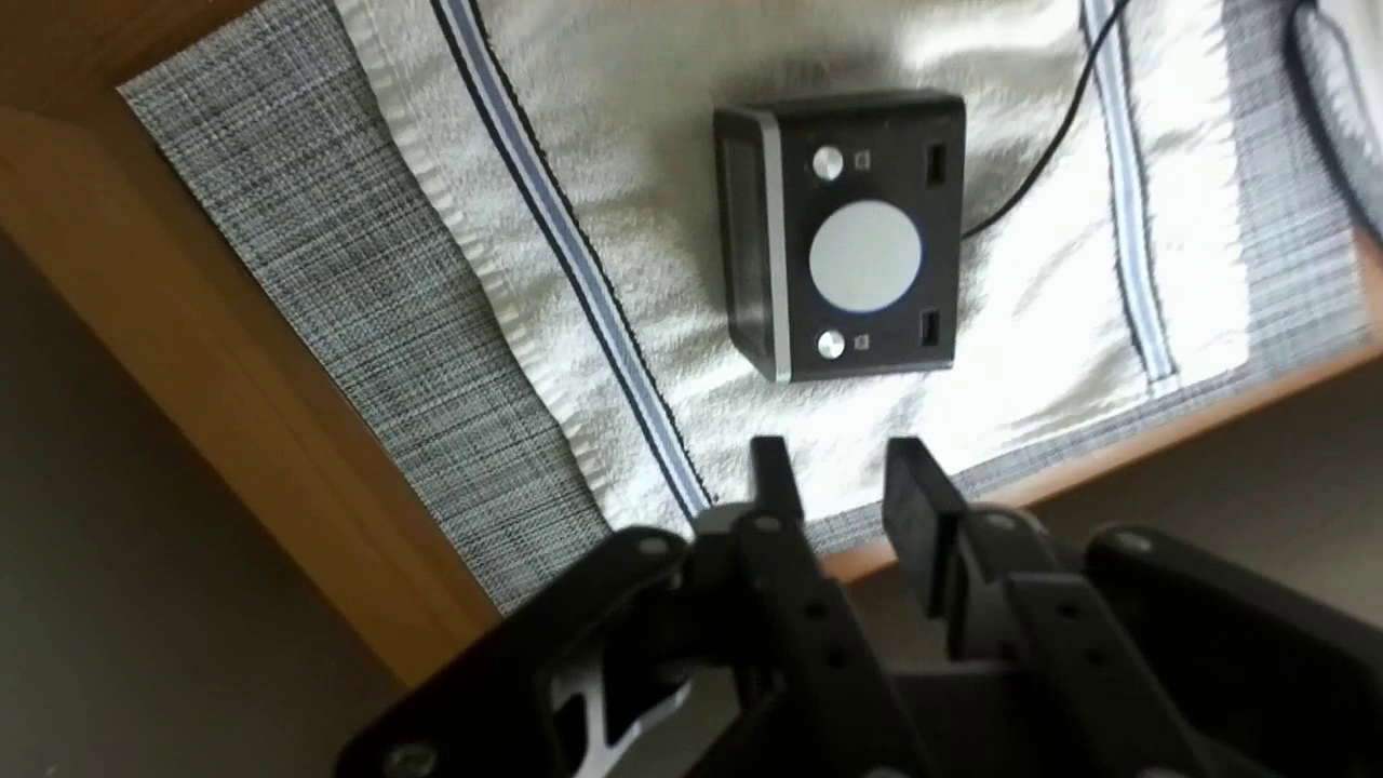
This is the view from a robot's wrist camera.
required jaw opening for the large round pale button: 0.04 m.
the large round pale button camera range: 0.28 m.
